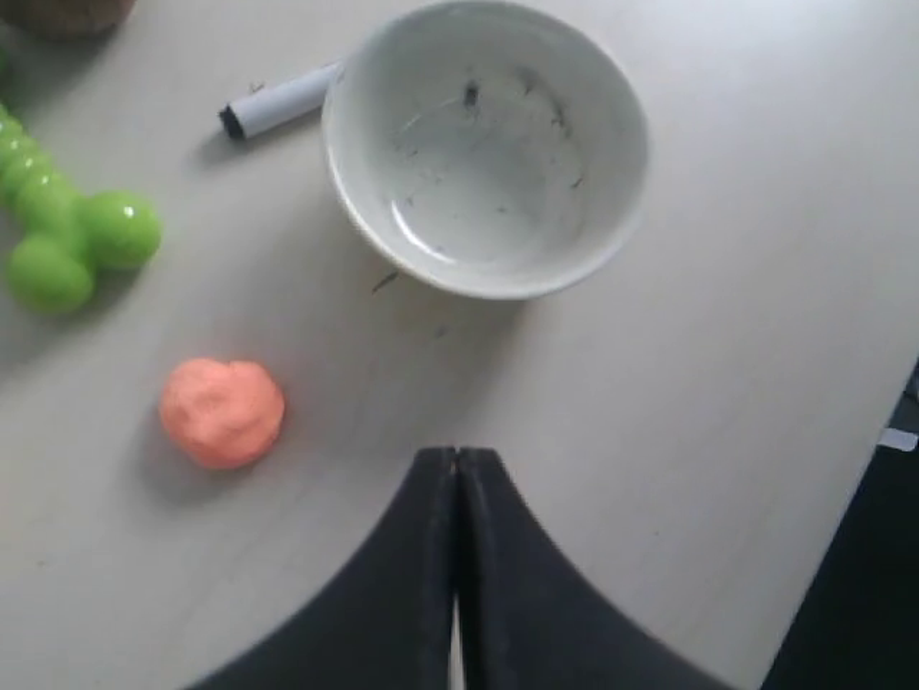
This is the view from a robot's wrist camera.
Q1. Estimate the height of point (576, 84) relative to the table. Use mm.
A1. It's 37 mm up.

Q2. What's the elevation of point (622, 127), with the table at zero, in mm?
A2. Its height is 45 mm.

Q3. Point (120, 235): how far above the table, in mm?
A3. Its height is 26 mm.

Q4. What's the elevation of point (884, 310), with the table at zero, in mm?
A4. Its height is 0 mm.

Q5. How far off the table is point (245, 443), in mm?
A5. It's 17 mm up.

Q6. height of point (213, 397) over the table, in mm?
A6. It's 21 mm up.

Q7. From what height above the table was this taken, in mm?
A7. The camera is at 288 mm.

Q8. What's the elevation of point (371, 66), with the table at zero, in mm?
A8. It's 44 mm up.

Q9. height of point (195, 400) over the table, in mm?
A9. Its height is 21 mm.

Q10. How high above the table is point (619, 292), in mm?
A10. It's 0 mm up.

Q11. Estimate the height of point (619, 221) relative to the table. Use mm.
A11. Its height is 46 mm.

